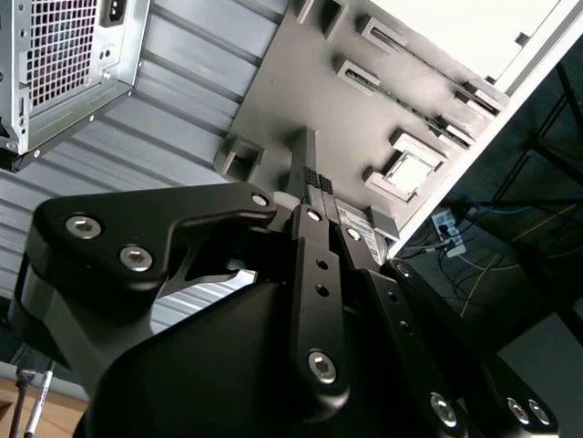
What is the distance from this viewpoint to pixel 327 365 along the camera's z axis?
0.067 metres

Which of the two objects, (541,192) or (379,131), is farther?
(541,192)

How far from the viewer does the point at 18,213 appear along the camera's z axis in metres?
0.431

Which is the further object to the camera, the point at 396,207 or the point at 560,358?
the point at 560,358

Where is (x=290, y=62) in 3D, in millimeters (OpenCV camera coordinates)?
(0, -139, 322)

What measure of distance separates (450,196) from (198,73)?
120.4cm

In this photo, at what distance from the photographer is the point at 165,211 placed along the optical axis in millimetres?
87

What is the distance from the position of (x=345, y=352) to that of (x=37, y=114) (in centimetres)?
25.2

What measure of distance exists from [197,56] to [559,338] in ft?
6.002

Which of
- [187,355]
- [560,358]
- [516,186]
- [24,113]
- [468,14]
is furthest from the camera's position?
[560,358]

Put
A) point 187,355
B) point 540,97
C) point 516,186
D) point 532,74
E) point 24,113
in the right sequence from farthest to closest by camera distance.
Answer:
point 516,186 > point 540,97 > point 532,74 > point 24,113 > point 187,355

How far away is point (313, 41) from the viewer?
312 mm

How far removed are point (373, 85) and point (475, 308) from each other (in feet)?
5.367

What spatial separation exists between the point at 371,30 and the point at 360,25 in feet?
0.068

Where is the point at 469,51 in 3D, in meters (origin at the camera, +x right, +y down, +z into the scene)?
(0.159, -0.146, 0.316)

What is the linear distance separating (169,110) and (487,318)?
5.853 ft

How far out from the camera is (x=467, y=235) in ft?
4.513

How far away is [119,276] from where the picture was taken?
66 millimetres

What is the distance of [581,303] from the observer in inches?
45.40

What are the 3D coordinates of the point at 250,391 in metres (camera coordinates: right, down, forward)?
(-0.007, 0.030, 0.062)

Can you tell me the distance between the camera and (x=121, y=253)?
70 millimetres

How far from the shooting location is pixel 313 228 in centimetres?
11.6

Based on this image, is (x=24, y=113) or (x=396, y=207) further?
(x=396, y=207)
